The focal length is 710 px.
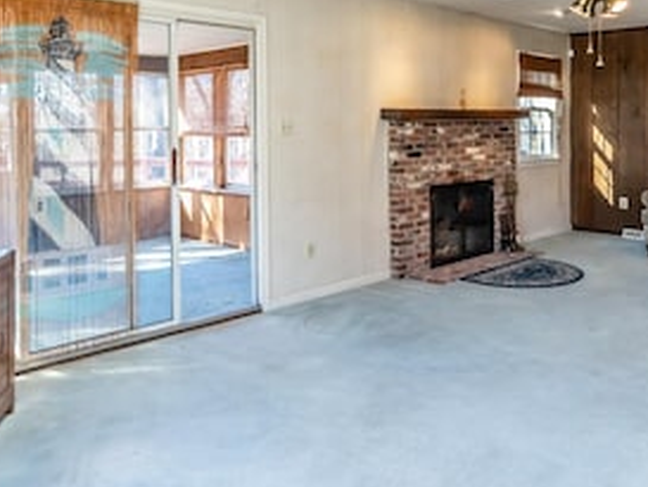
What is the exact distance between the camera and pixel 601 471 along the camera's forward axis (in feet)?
8.79

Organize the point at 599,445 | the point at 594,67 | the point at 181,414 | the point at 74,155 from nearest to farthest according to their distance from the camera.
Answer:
the point at 599,445 < the point at 181,414 < the point at 74,155 < the point at 594,67

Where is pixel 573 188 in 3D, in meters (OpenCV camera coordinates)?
(2.96, -0.64, 8.09)

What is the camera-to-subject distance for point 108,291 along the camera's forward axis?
440cm

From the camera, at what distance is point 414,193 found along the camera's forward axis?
6080 millimetres

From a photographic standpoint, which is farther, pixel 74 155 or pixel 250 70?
pixel 250 70

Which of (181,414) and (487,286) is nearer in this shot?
(181,414)

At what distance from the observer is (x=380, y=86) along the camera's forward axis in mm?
5787

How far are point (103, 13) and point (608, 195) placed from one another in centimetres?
586

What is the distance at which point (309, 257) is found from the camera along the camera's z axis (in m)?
5.44

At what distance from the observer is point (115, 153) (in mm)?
4225

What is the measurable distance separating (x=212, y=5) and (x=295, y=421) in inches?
108

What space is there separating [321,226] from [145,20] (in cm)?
199

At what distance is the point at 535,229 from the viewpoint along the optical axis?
7.62 metres

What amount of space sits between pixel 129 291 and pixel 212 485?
195 centimetres

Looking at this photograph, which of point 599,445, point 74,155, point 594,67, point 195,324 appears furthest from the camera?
point 594,67

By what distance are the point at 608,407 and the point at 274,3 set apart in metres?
3.40

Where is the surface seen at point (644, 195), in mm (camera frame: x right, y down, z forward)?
(3257, -472, 6836)

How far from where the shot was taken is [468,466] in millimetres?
2786

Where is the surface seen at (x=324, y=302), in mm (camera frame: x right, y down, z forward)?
(23, 409, 5321)

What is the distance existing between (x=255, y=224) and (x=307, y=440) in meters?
2.28

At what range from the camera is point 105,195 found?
4236 millimetres
